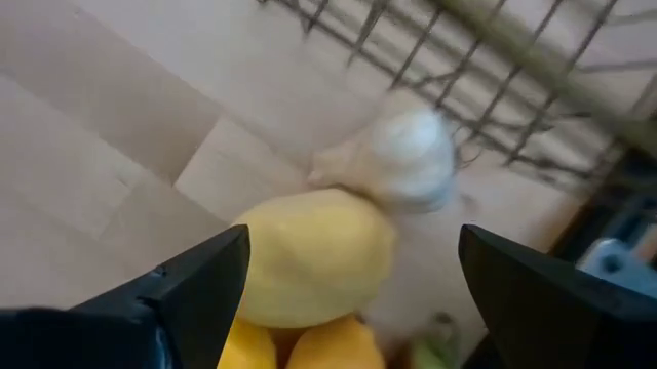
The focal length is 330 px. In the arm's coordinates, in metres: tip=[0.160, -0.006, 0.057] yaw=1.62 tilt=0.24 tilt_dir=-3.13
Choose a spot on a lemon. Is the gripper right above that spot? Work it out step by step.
Lemon: pixel (319, 257)
Where the gripper would land: (356, 233)
Gap right in the image: about -0.013 m
Gap up in the image: about -0.009 m
Image right, in the arm's axes = (cos(yaw), sin(yaw)) = (cos(1.62), sin(1.62)) = (-0.049, 0.999)
Image up, in the arm's axes = (-sin(yaw), cos(yaw)) = (-0.999, -0.049)
Move = gap right * image right + gap up * image up = -0.013 * (-0.049, 0.999) + (-0.009) * (-0.999, -0.049) = (0.010, -0.013) m
New position = tip + move = (0.160, -0.006) + (0.010, -0.013) = (0.170, -0.019) m
Length of the move = sqrt(0.010^2 + (-0.013)^2) = 0.016 m
Lined up (within 0.02 m)? 0.016 < 0.02, so yes
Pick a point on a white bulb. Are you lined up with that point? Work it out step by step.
White bulb: pixel (411, 158)
Where the gripper would land: (356, 233)
Gap right in the image: about 0.022 m
Gap up in the image: about 0.026 m
Image right, in the arm's axes = (cos(yaw), sin(yaw)) = (cos(1.62), sin(1.62)) = (-0.049, 0.999)
Image up, in the arm's axes = (-sin(yaw), cos(yaw)) = (-0.999, -0.049)
Move = gap right * image right + gap up * image up = 0.022 * (-0.049, 0.999) + 0.026 * (-0.999, -0.049) = (-0.027, 0.021) m
New position = tip + move = (0.160, -0.006) + (-0.027, 0.021) = (0.133, 0.015) m
Length of the move = sqrt((-0.027)^2 + 0.021^2) = 0.034 m
Lined up (within 0.02 m)? 0.034 >= 0.02, so no
